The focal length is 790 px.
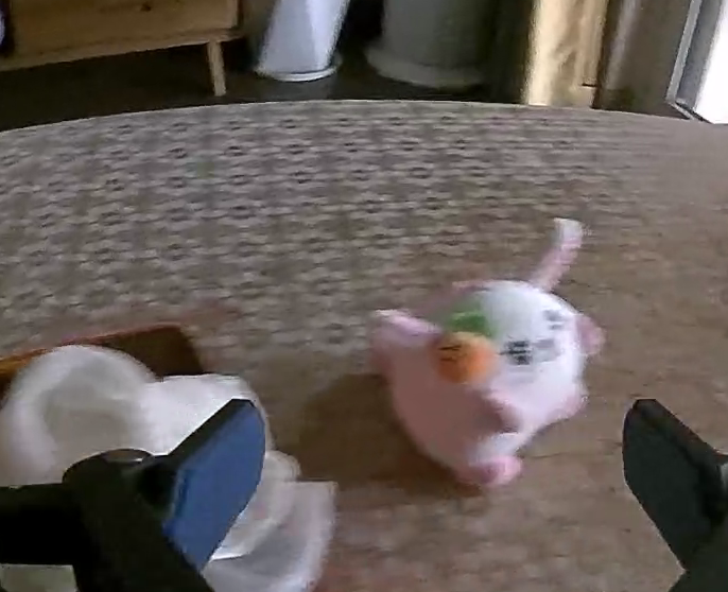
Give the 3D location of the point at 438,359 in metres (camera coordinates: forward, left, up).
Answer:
(0.366, -0.034, -0.029)

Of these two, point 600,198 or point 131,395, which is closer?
point 131,395

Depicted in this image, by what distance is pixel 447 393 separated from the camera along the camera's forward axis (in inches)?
14.73

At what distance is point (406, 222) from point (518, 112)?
239 mm

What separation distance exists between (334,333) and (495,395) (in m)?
0.150

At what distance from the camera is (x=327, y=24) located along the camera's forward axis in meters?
1.828

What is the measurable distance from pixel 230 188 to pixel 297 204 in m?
0.057

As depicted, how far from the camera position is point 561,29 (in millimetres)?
1694

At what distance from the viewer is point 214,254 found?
21.55 inches

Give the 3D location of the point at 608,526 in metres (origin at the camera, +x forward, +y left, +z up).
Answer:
(0.390, -0.125, -0.122)

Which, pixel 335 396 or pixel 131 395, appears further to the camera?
pixel 335 396

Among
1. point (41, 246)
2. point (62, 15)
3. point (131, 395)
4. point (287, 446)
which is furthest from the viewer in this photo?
point (62, 15)

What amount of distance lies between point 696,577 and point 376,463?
1.164 feet

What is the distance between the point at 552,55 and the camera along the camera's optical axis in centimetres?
172.2

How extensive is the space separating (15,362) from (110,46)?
1416mm

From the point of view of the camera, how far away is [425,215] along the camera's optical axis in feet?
1.977

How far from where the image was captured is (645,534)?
0.385 meters

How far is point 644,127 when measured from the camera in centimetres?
76.1

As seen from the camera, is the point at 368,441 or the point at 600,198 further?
the point at 600,198

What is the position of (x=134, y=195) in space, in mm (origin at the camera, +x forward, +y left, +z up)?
(595, 179, 75)

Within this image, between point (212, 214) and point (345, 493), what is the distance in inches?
10.43

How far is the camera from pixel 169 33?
1.647 m

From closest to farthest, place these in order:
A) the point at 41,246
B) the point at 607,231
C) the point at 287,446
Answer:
1. the point at 287,446
2. the point at 41,246
3. the point at 607,231
